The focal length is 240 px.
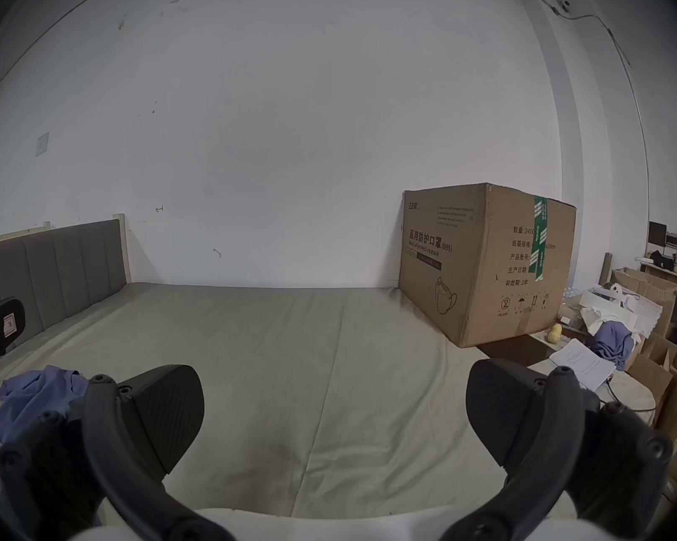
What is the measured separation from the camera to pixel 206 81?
0.83 m

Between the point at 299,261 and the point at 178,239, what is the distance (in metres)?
0.64

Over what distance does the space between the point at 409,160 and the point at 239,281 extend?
104.8 centimetres

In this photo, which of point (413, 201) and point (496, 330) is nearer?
point (496, 330)

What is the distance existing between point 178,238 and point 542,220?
5.048 ft

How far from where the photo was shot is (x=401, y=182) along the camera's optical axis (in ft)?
3.63

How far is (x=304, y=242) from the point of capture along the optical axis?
1122 mm

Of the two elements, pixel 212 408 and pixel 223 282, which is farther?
pixel 223 282

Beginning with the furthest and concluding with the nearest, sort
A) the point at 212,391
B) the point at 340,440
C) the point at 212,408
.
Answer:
the point at 212,391
the point at 212,408
the point at 340,440

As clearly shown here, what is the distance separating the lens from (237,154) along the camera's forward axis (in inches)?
38.05

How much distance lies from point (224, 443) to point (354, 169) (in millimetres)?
1114

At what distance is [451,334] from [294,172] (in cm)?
93.6

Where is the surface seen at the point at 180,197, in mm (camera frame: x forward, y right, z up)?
(974, -781, 351)

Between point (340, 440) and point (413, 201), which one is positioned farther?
point (413, 201)

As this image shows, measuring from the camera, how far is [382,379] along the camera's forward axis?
0.53m

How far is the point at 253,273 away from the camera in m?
1.12

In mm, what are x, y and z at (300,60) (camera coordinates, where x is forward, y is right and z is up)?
(867, -182, 1037)

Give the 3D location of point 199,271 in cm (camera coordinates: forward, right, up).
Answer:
(108.3, -70.1, -1.7)

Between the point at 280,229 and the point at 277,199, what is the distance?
0.14 meters

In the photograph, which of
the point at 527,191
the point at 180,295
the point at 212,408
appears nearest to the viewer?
the point at 212,408

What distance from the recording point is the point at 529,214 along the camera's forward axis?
57.2 cm

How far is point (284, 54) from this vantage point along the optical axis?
84.4 cm

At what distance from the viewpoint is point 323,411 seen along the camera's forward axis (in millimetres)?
429
